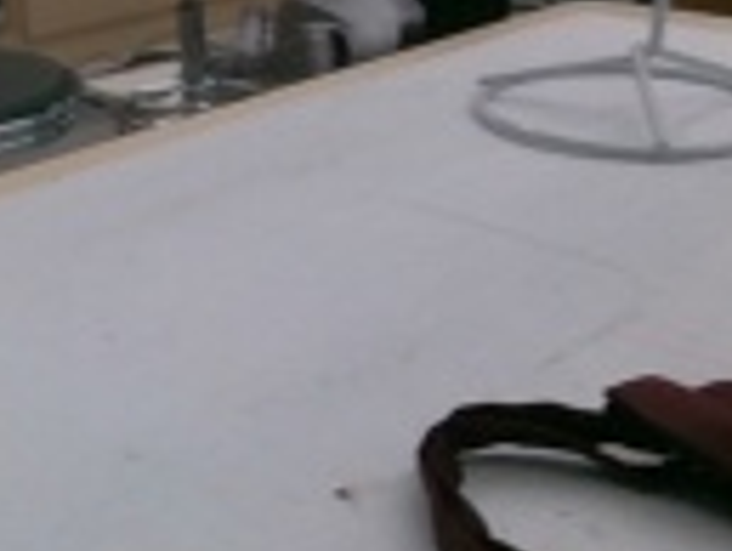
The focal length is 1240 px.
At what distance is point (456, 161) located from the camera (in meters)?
0.54

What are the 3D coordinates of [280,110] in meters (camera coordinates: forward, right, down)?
(0.600, -0.043, -0.078)

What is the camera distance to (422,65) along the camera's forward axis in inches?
26.60

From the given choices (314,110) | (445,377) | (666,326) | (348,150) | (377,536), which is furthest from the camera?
(314,110)

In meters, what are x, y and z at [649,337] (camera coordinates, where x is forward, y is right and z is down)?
(0.391, 0.083, 0.020)

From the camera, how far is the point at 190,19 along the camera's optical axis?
2298mm

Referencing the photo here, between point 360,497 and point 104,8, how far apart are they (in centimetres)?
286.0

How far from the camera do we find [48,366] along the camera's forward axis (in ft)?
1.20

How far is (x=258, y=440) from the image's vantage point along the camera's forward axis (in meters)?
0.33

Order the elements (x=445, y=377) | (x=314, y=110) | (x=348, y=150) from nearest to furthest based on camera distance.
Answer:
(x=445, y=377), (x=348, y=150), (x=314, y=110)

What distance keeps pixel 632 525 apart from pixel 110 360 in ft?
0.52

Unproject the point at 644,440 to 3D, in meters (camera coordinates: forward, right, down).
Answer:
(0.318, 0.067, 0.041)

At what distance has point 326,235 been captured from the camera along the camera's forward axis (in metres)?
0.46

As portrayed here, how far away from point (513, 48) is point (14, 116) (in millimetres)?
718

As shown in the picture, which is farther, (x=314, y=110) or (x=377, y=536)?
(x=314, y=110)

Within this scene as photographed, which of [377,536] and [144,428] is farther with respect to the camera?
[144,428]

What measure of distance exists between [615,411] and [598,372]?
57 millimetres

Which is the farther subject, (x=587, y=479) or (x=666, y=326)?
(x=666, y=326)

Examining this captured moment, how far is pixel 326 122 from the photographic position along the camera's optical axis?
583 millimetres

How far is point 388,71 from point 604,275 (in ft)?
0.98

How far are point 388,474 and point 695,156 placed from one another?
27.4 cm

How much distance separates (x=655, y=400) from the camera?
312mm

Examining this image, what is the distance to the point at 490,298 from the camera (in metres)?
0.42
